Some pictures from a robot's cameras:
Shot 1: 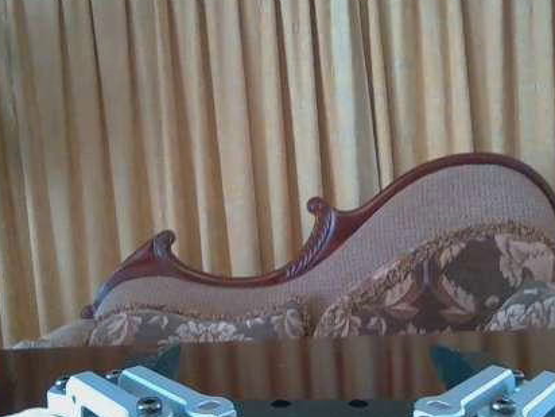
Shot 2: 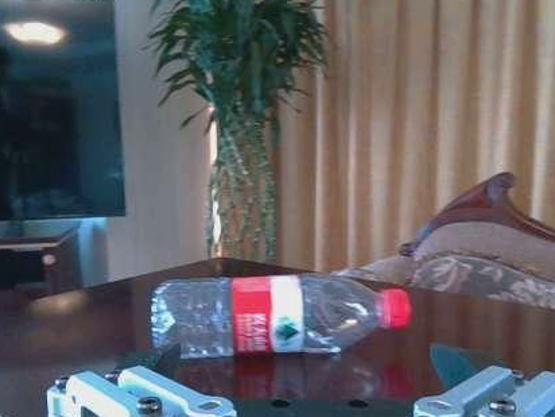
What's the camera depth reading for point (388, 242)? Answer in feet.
approximately 8.4 feet

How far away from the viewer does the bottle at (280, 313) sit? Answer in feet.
approximately 1.3 feet

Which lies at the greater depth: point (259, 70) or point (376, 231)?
point (376, 231)

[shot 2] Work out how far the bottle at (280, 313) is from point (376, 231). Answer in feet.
approximately 7.2 feet

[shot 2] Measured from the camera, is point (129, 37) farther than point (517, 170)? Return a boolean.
true

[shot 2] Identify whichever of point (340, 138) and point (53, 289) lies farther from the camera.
point (340, 138)

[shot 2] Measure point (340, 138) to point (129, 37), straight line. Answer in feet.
approximately 3.8 feet

